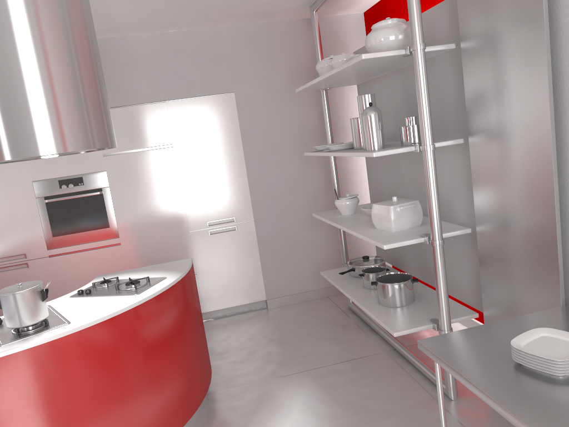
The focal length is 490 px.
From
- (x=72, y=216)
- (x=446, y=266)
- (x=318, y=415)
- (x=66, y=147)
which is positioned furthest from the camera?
(x=72, y=216)

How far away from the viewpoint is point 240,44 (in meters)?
4.35

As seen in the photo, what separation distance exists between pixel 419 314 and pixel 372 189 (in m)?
1.54

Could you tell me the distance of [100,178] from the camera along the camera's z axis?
4240 mm

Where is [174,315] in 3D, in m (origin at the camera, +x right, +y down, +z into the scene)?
(-0.61, 0.57, 2.73)

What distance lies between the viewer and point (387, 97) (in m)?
3.68

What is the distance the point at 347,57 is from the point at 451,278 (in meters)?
1.63

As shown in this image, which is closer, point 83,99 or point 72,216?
point 83,99

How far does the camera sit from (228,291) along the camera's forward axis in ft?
15.1

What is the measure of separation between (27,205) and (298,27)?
2810 millimetres

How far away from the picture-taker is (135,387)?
243 centimetres

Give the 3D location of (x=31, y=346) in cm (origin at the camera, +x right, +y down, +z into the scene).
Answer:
(-107, 56, 209)

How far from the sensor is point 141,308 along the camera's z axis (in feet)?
8.15

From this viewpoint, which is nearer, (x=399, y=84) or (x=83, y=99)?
(x=83, y=99)

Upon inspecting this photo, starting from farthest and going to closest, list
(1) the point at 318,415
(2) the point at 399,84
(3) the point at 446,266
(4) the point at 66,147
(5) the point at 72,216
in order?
(5) the point at 72,216, (2) the point at 399,84, (3) the point at 446,266, (1) the point at 318,415, (4) the point at 66,147

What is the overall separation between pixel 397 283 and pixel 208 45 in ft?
8.63

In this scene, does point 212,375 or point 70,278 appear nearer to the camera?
point 212,375

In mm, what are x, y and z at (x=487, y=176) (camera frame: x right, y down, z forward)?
(1042, -190, 2527)

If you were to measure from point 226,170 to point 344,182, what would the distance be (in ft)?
3.71

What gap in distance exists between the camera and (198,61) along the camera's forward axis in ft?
14.1

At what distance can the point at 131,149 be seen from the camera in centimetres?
427

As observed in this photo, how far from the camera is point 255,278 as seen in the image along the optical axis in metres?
4.64

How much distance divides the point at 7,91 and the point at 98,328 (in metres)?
1.11
